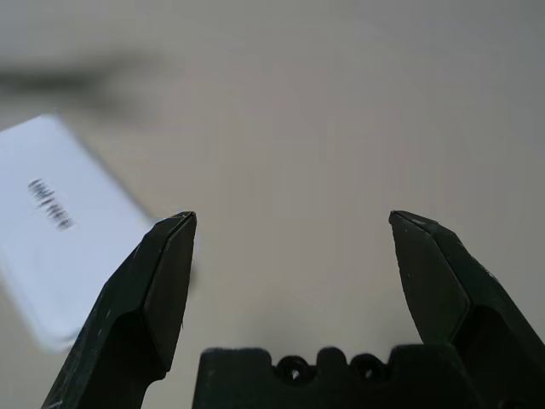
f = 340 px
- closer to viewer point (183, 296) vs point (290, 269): Point (183, 296)
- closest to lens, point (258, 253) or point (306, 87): Point (258, 253)
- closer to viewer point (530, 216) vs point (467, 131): Point (530, 216)
